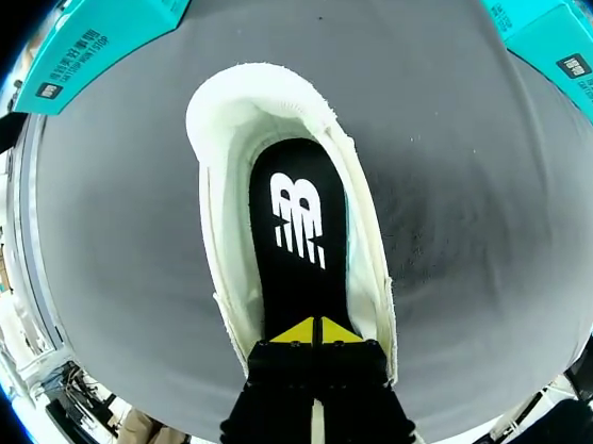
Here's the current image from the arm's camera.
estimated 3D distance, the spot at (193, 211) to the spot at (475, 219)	25.2 cm
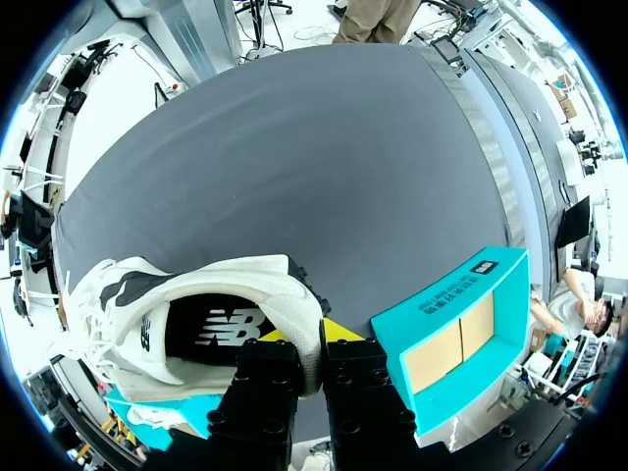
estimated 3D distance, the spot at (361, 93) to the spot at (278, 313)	47.5 cm
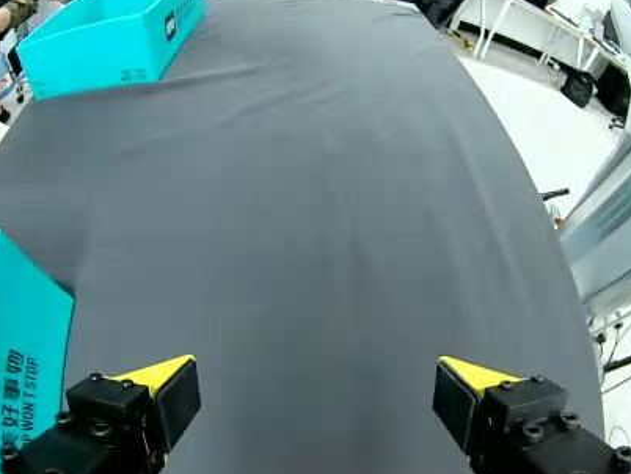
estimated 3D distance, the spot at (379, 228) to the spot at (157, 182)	27.9 cm
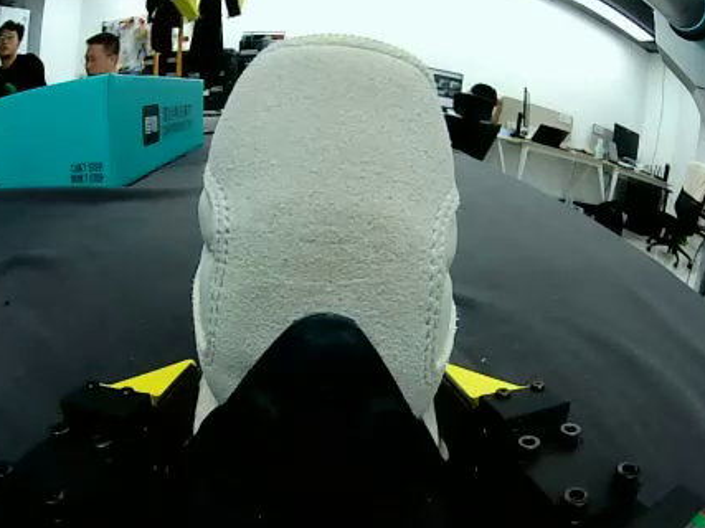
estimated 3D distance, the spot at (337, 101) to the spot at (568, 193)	454.3 cm
